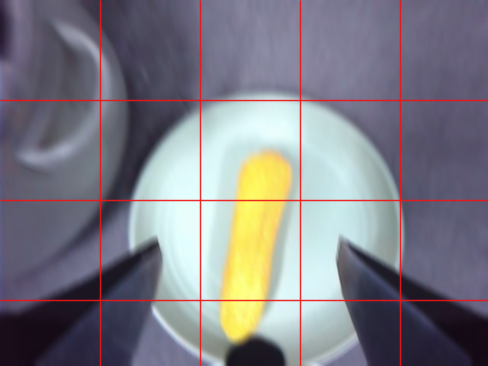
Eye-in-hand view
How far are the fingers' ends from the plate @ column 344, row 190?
I'd put it at 16.1 cm.
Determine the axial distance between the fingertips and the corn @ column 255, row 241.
Approximately 9.2 cm.
